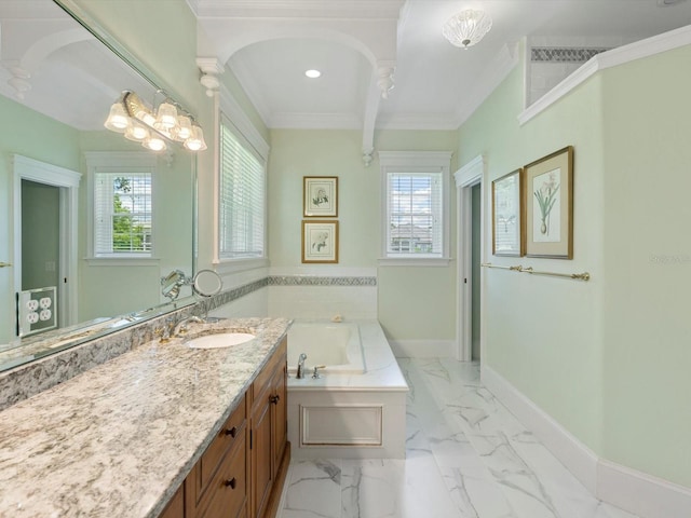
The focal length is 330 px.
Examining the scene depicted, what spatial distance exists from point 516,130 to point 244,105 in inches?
87.6

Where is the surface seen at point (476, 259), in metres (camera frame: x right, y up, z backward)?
(1.52, -0.01, -3.79)

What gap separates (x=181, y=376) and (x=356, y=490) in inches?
49.0

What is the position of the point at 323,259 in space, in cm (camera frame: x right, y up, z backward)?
(-25, -1, -370)

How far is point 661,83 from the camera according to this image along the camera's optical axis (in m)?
1.50

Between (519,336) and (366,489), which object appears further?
(519,336)

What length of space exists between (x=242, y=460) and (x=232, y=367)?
307 millimetres

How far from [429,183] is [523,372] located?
2.19 m

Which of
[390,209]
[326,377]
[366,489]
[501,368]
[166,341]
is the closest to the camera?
[166,341]

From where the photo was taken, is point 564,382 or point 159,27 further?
point 564,382

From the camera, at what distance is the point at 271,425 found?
60.3 inches

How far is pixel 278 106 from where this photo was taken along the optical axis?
11.1 ft

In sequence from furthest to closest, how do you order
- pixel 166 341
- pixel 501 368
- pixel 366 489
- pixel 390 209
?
pixel 390 209, pixel 501 368, pixel 366 489, pixel 166 341

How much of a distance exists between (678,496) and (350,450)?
1565mm

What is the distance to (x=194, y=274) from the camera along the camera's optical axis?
1.88 metres

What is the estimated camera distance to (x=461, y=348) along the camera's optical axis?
12.0 feet

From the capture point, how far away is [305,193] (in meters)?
3.67

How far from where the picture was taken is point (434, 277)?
12.2ft

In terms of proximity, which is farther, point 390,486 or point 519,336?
point 519,336

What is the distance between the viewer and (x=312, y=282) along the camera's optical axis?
3.71 metres

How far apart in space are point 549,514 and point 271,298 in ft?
9.54

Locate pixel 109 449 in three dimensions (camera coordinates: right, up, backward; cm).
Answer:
(-47, -38, -66)

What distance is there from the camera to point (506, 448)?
2.08 m
